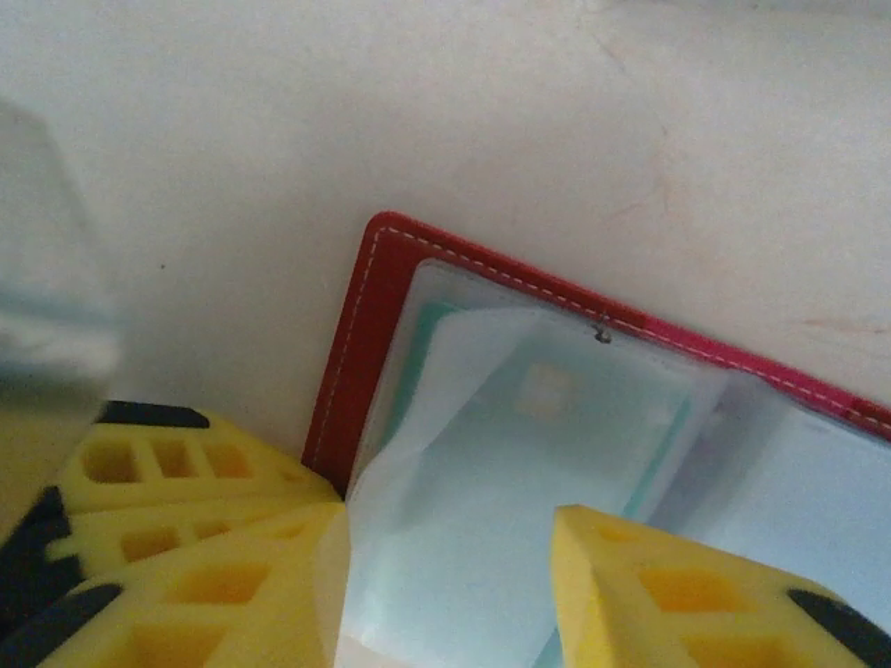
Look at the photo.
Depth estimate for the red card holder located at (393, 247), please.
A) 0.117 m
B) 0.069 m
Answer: A)
